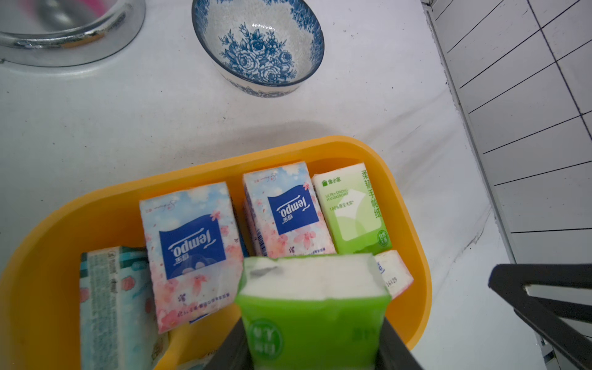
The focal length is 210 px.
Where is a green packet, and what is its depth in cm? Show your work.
Location: (313, 302)
Edges: (241, 311), (385, 311)
Size in the image = 385 - 241 = 144 px
Real size ≈ 4.4 cm
Depth = focal length × real size / size in the image = 210 × 4.4 / 144 = 6.4 cm
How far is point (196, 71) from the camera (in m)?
0.21
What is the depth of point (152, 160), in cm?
17.9
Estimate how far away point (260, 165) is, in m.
0.15
